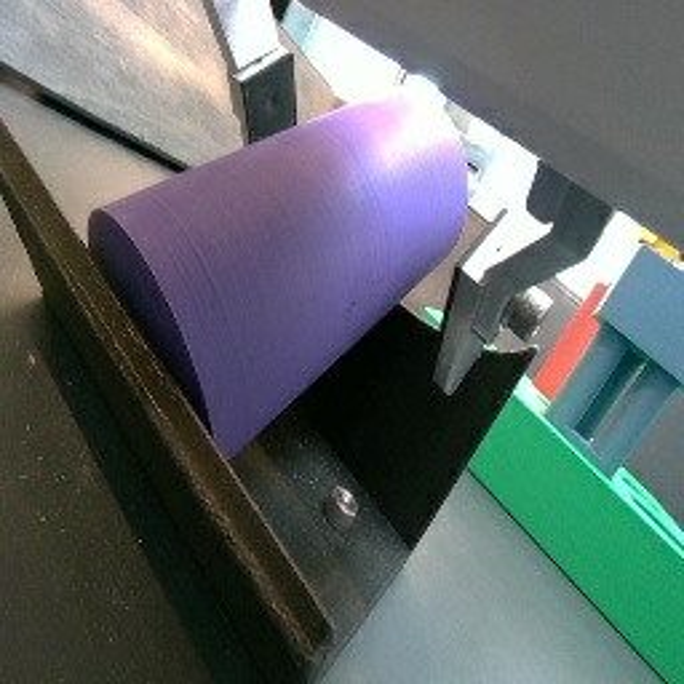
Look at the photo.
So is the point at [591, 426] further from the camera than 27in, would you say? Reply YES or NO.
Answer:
NO.
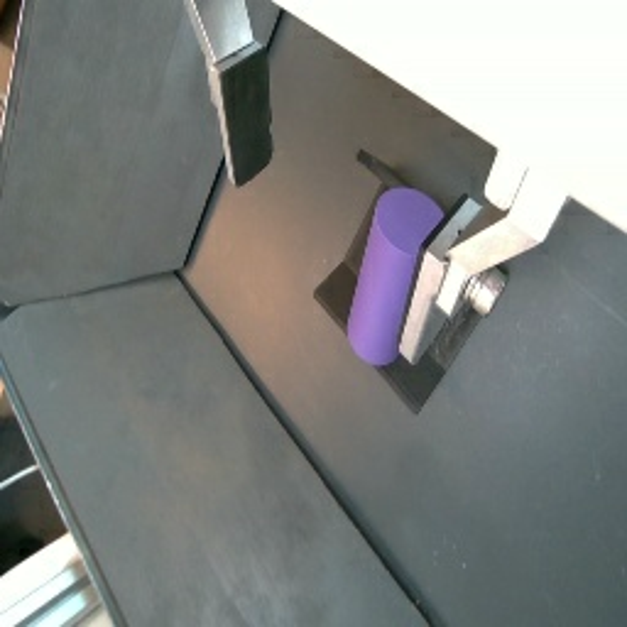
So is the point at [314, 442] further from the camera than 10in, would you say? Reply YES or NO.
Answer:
YES.
